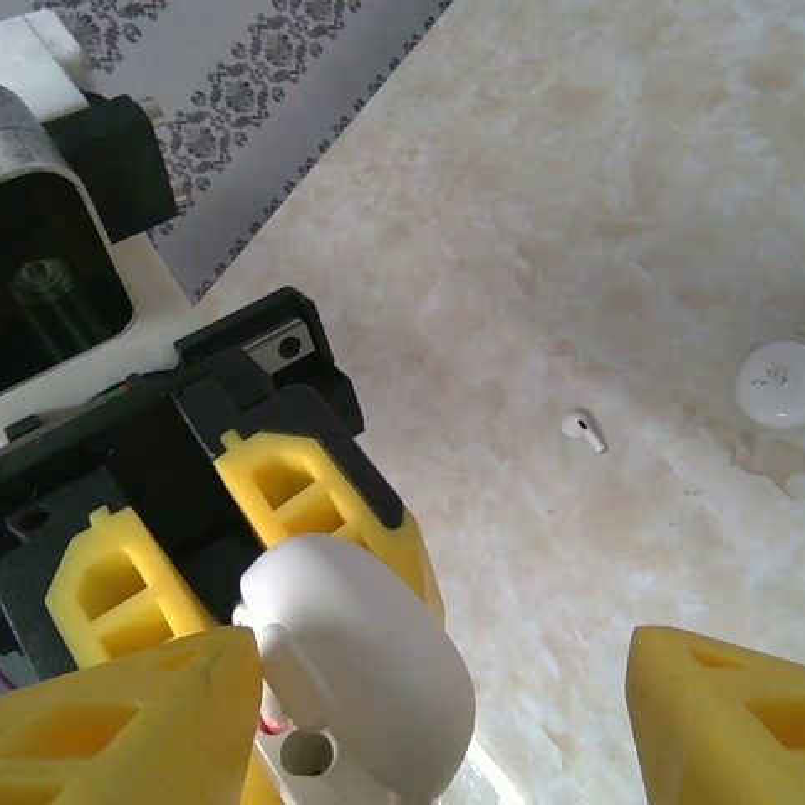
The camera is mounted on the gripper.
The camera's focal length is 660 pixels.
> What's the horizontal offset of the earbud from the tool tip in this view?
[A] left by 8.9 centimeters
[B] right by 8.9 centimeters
B
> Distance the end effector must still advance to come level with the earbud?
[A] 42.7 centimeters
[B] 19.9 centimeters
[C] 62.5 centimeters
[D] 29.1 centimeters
D
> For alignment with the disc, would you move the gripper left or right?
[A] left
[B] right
B
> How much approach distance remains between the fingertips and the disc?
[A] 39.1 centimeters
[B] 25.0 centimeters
B
